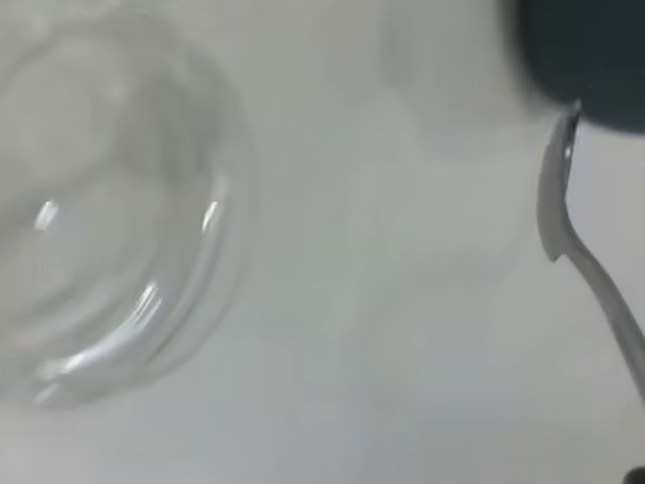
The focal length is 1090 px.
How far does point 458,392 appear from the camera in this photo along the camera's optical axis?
14.26 inches

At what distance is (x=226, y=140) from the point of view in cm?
26.9

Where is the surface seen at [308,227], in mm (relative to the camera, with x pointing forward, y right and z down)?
(296, -4, -4)

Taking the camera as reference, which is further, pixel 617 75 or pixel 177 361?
pixel 617 75

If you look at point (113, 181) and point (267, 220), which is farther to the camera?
point (267, 220)

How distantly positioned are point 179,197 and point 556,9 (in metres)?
0.144

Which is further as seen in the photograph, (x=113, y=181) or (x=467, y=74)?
(x=467, y=74)

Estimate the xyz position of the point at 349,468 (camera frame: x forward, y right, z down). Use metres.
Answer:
(0.325, 0.008, 0.068)

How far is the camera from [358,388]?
322 millimetres

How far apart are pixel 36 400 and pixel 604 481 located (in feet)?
0.944

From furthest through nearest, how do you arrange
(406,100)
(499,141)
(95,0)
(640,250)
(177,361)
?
1. (640,250)
2. (499,141)
3. (406,100)
4. (177,361)
5. (95,0)

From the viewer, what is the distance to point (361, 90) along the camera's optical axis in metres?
0.305

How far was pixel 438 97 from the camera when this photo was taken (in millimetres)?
330

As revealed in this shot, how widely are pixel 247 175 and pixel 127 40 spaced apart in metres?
0.049

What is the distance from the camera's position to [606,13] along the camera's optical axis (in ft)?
1.068

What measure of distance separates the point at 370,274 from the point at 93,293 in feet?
0.323

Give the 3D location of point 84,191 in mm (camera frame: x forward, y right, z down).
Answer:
(239, -52, -11)

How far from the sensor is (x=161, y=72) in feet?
0.822

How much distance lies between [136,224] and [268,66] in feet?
0.183

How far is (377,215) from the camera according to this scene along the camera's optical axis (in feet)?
1.041

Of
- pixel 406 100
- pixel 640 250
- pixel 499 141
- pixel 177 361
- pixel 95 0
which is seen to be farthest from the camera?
pixel 640 250

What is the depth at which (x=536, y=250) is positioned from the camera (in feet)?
1.264

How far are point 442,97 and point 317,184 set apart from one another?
0.193 ft
